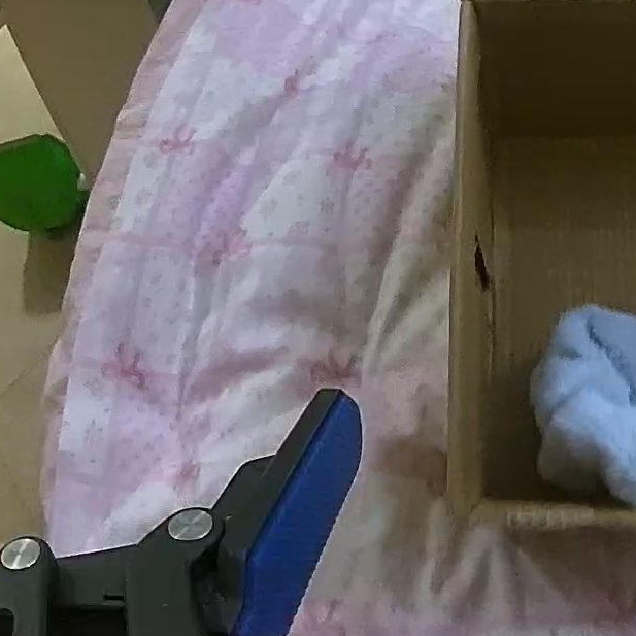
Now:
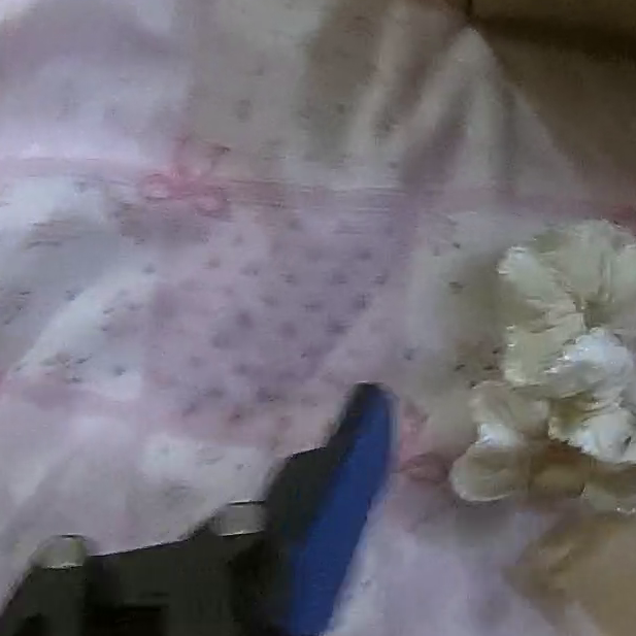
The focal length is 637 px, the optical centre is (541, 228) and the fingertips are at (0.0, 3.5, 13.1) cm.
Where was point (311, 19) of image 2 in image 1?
[380, 525]
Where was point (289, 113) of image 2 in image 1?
[376, 584]
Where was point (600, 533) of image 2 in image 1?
out of view
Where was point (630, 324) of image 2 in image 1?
out of view
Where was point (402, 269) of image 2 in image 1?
out of view
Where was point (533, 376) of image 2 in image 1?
out of view
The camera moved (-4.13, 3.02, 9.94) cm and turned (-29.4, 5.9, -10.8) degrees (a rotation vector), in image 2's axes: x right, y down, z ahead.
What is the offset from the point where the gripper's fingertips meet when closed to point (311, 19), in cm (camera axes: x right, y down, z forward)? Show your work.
In image 1: (380, 525)
Lens distortion: too large to triangulate
Depth by eye ≈ 14.8 cm
Right of the camera ≈ -5.8 cm
Down from the camera ≈ -5.3 cm
From the fingertips = (right, down, depth) - fingertips = (-5.8, -5.3, 14.8) - (0.0, 3.5, 13.1) = (-5.8, -8.8, 1.7) cm
Would the fingertips close on that exact spot? no
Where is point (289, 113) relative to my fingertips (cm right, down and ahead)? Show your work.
In image 1: (376, 584)
Lens distortion: too large to triangulate
Depth by eye ≈ 14.6 cm
Right of the camera ≈ -6.2 cm
Down from the camera ≈ -2.8 cm
From the fingertips = (right, down, depth) - fingertips = (-6.2, -2.8, 14.6) - (0.0, 3.5, 13.1) = (-6.2, -6.3, 1.5) cm
Would the fingertips close on that exact spot? no
